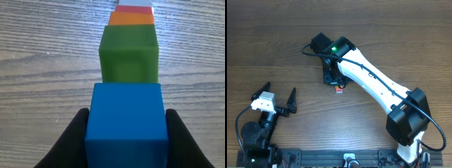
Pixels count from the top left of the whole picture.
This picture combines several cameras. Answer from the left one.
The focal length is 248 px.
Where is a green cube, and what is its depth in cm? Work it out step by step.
Pixel: (128, 56)
Endpoints: (99, 53), (158, 53)
Span in pixels = 158 - 99 = 59 px
True span ≈ 2.6 cm
Depth = focal length · true span / span in pixels = 248 · 2.6 / 59 = 10.9 cm
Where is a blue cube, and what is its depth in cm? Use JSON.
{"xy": [127, 124], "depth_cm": 8.1}
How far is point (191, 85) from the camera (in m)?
0.239
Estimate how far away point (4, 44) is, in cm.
22.2
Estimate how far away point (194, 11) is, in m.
0.205
